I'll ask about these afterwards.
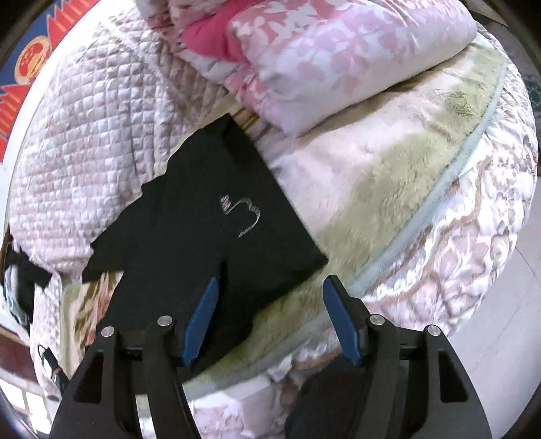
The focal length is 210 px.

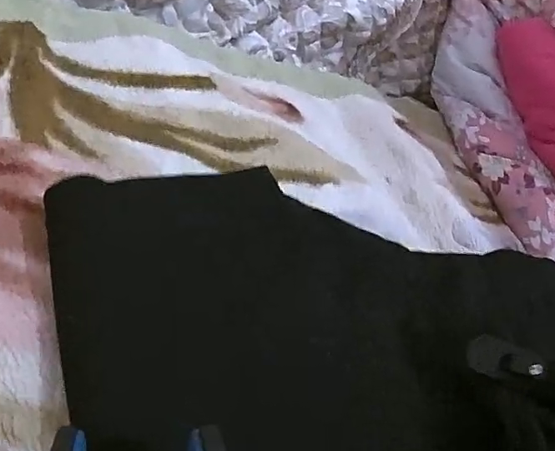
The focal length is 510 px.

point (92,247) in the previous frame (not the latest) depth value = 48.3 cm
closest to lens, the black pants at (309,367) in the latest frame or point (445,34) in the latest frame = the black pants at (309,367) in the latest frame
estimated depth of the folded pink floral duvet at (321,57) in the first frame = 11.5 cm
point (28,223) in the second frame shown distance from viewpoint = 18.9 cm
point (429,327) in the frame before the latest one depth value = 6.2 cm
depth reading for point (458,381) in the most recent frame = 24.5 cm
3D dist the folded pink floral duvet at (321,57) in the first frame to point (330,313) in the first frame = 17.5 cm
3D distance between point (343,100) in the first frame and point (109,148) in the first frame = 51.8 cm
